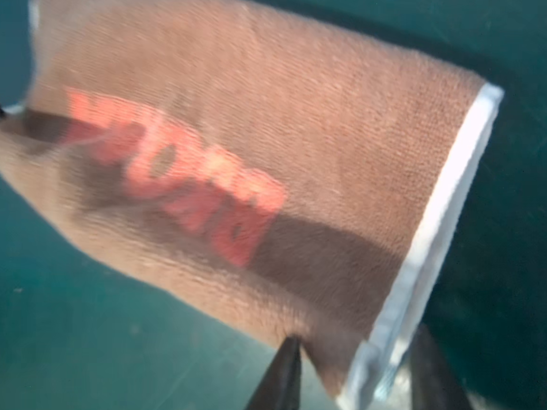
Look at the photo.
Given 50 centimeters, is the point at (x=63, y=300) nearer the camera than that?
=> Yes
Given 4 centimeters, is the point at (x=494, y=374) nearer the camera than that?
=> No
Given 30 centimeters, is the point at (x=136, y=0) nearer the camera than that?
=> Yes
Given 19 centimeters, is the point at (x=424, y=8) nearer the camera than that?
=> Yes
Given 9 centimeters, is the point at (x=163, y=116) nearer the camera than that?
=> No
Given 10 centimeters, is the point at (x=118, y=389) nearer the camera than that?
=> No
